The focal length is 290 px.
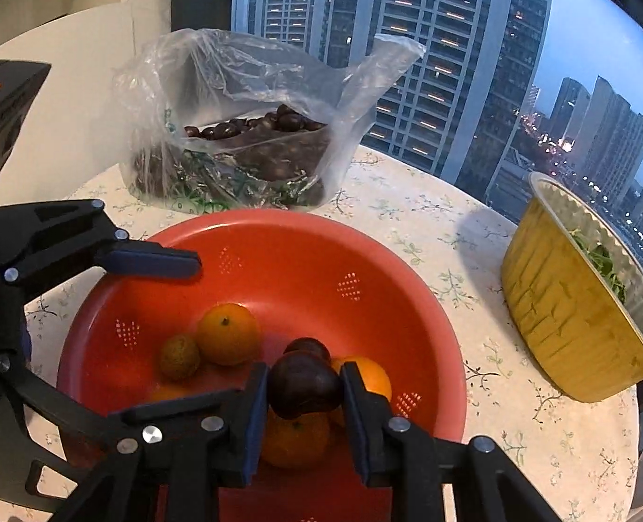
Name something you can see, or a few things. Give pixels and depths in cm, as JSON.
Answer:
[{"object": "chestnut", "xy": [304, 391], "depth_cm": 10.1}]

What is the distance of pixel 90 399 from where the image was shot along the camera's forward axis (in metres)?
0.09

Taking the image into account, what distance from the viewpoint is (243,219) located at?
0.577 feet

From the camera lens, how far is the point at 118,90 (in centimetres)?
20.1

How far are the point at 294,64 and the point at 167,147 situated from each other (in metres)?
0.16

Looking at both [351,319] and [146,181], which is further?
[146,181]

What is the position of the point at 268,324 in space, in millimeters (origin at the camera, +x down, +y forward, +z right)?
(42, 185, -35)

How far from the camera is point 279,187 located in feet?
0.86

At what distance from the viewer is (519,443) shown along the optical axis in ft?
0.45

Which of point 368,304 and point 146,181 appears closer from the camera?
point 368,304

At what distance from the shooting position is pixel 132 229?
239 millimetres

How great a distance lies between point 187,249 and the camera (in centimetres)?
16.3

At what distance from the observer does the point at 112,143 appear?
1.310 ft

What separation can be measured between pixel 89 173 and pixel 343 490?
1.899 feet

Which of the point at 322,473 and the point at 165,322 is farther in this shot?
the point at 165,322

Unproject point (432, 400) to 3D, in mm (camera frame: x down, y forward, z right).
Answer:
(61, 112, 51)

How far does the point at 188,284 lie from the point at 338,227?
0.10m

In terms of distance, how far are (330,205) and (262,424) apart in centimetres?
24.1
